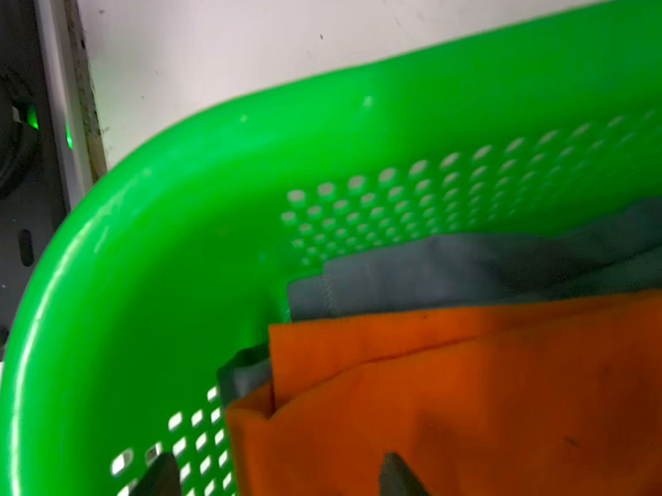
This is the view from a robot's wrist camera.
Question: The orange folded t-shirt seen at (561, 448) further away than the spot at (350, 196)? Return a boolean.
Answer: True

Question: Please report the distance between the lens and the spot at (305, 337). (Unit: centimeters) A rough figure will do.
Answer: Approximately 13 cm.

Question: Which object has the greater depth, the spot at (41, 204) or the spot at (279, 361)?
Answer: The spot at (41, 204).

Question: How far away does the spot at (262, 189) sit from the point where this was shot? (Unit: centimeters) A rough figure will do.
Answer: Approximately 9 cm.

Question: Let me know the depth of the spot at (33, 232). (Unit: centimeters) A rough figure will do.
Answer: Approximately 15 cm.

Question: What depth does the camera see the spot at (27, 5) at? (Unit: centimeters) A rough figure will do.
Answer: Approximately 16 cm.

